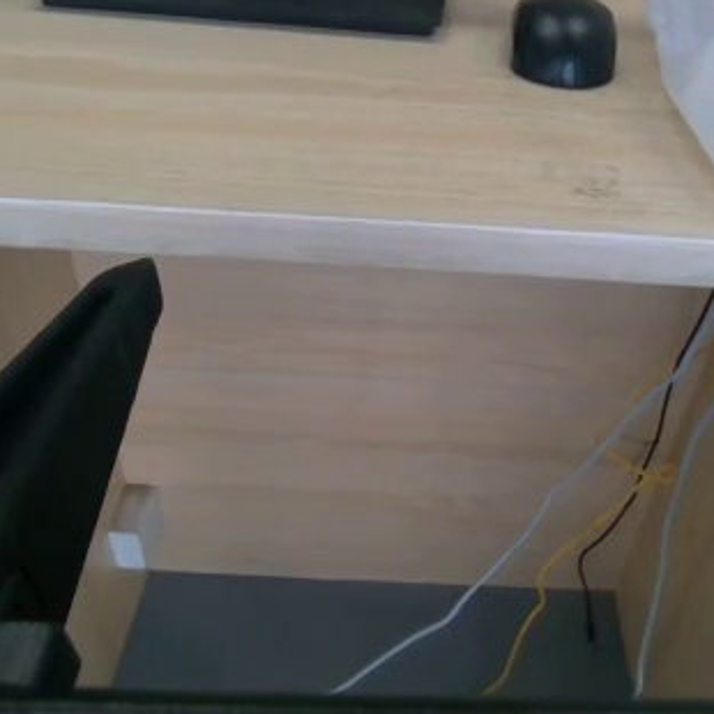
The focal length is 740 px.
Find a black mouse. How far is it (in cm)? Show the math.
Location: (565, 33)
Edges: (514, 41), (616, 41)
Size in pixels = 616 − 514 = 102 px
Real size ≈ 5.0 cm
Distance = focal length × real size ÷ size in pixels = 740 × 5.0 ÷ 102 = 36.3 cm
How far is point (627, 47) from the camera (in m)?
0.407
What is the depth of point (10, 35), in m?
0.385
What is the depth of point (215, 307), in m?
0.830
